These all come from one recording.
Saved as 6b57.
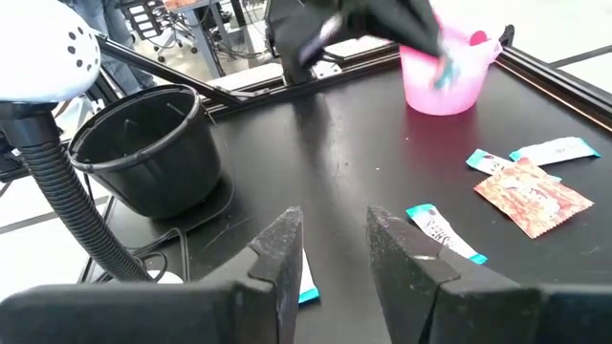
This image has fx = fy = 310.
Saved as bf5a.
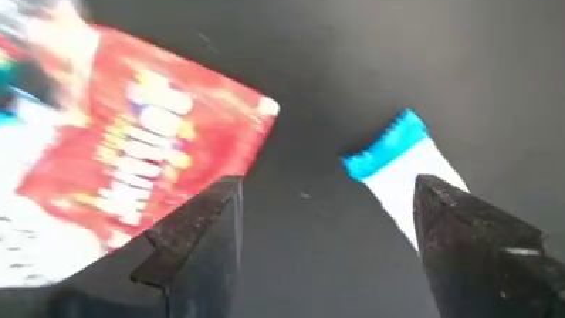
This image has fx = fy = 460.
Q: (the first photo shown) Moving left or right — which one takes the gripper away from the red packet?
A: Left.
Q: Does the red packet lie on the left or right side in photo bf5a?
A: Left.
